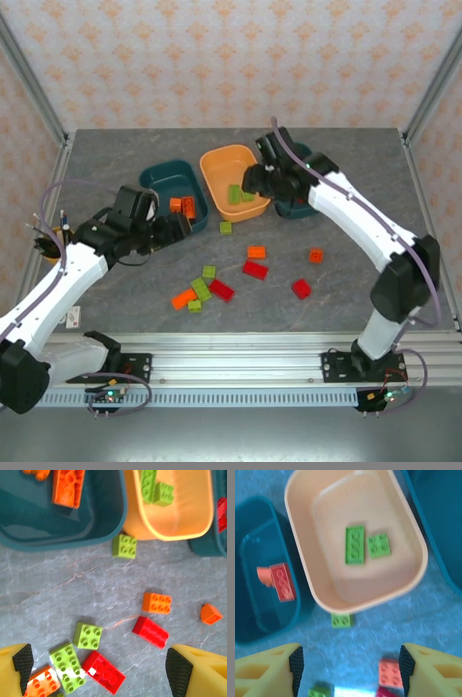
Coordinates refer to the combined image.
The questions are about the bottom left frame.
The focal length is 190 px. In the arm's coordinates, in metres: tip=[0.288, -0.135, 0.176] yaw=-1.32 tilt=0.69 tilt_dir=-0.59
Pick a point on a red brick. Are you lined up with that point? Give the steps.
Red brick: at (104, 674)
Going straight down, the gripper lands at: (32, 611)
Offset right in the image ≈ 0.094 m
Offset up in the image ≈ -0.097 m
Image right, in the arm's axes = (cos(yaw), sin(yaw)) = (cos(-1.32), sin(-1.32)) = (0.248, -0.969)
Image up, in the arm's axes = (-sin(yaw), cos(yaw)) = (0.969, 0.248)
Move = offset right · image right + offset up · image up = 0.094 · (0.248, -0.969) + (-0.097) · (0.969, 0.248) = (-0.071, -0.115) m
Goal = tip + move = (0.288, -0.135) + (-0.071, -0.115) = (0.217, -0.250) m
Length of the move = √((-0.071)² + (-0.115)²) = 0.135 m
Lined up (within 0.02 m)? 0.135 ≥ 0.02, so no
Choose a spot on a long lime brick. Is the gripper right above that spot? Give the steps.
Long lime brick: at (66, 674)
Going straight down, the gripper lands at: (32, 611)
Offset right in the image ≈ 0.041 m
Offset up in the image ≈ -0.087 m
Image right, in the arm's axes = (cos(yaw), sin(yaw)) = (cos(-1.32), sin(-1.32)) = (0.248, -0.969)
Image up, in the arm's axes = (-sin(yaw), cos(yaw)) = (0.969, 0.248)
Move = offset right · image right + offset up · image up = 0.041 · (0.248, -0.969) + (-0.087) · (0.969, 0.248) = (-0.074, -0.061) m
Goal = tip + move = (0.288, -0.135) + (-0.074, -0.061) = (0.214, -0.196) m
Length of the move = √((-0.074)² + (-0.061)²) = 0.096 m
Lined up (within 0.02 m)? 0.096 ≥ 0.02, so no
